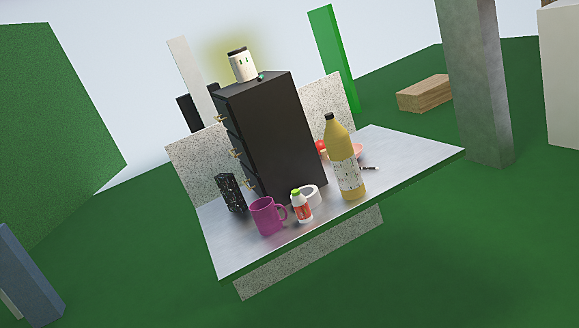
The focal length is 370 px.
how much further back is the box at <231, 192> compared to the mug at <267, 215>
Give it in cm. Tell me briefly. Around 22 centimeters deeper.
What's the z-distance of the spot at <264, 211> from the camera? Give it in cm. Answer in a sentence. It's roughly 124 centimeters from the lens.
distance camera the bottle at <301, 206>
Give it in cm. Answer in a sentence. I'd say 124 centimeters.
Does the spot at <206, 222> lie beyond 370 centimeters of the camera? no
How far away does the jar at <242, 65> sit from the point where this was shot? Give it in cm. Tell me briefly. Roughly 141 centimeters.
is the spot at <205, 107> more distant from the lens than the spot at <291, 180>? yes
